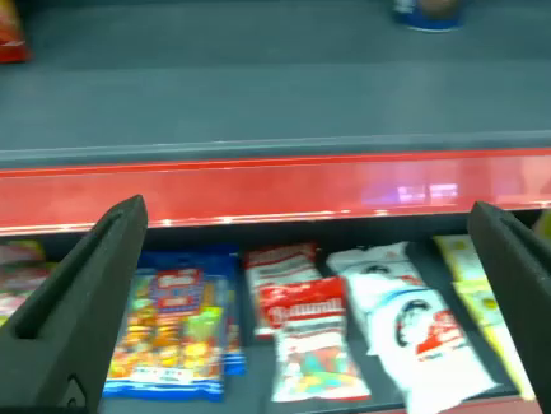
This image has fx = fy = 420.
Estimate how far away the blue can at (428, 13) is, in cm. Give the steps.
True size ≈ 5.4 cm
Edge pixels: (393, 13), (461, 13)
Size in the image = 461 - 393 = 68 px
Distance from the camera = focal length * true size / size in the image = 420 * 5.4 / 68 = 33.4 cm
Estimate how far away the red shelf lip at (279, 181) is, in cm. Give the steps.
True size ≈ 3.5 cm
Edge pixels: (278, 158), (281, 220)
Size in the image = sqrt((281 - 278)^2 + (220 - 158)^2) = 62 px
Distance from the camera = focal length * true size / size in the image = 420 * 3.5 / 62 = 23.7 cm
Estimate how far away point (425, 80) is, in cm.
28.9
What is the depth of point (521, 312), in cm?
10.4
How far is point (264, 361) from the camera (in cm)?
51.4
